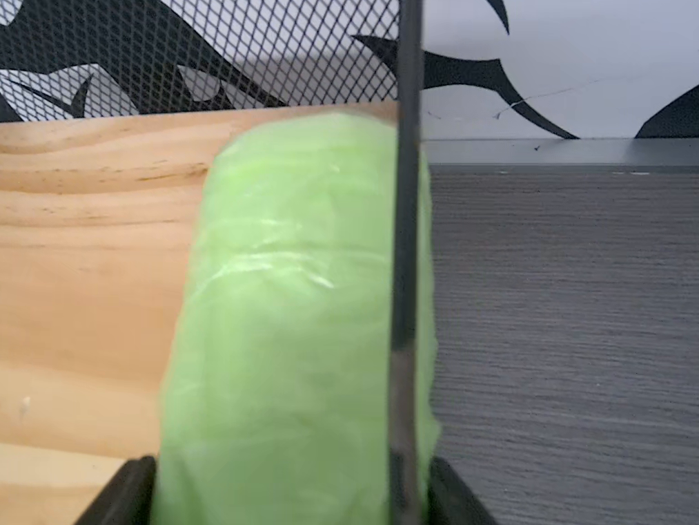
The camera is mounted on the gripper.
- Say whether point (65,407) is located less than 3.1 inches from the camera that shot this.
- No
- Looking at this photo, what's the depth of point (317,231)? Round it.
- The depth is 4 inches.
- Who is nearer to the camera, point (97,99) or point (245,161)?
- Closer: point (245,161)
- Does point (156,482) or point (152,275) sit farther from the camera?
- Point (152,275) is further away.
- How far apart, point to point, are point (97,99) and point (245,161)? Round it.
- Somewhere around 13 inches.
